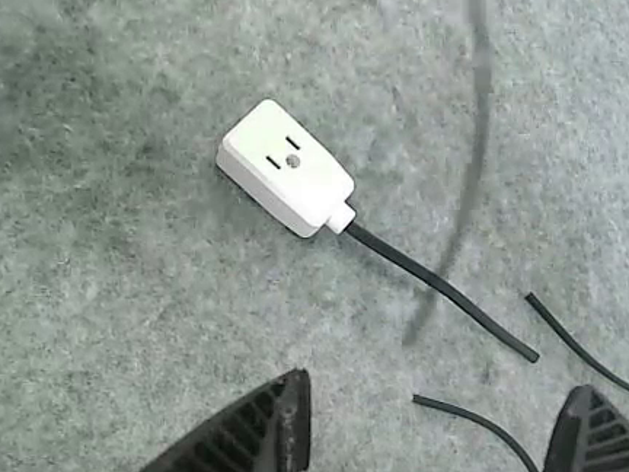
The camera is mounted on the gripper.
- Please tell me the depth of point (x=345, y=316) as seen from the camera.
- About 0.275 m.
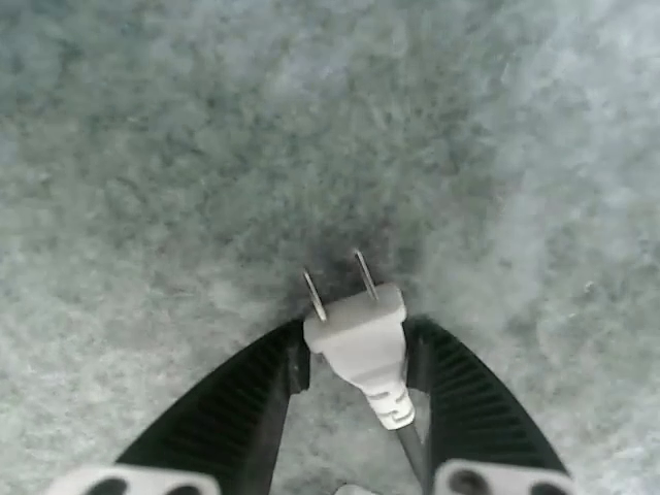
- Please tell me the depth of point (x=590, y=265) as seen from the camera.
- About 0.124 m.
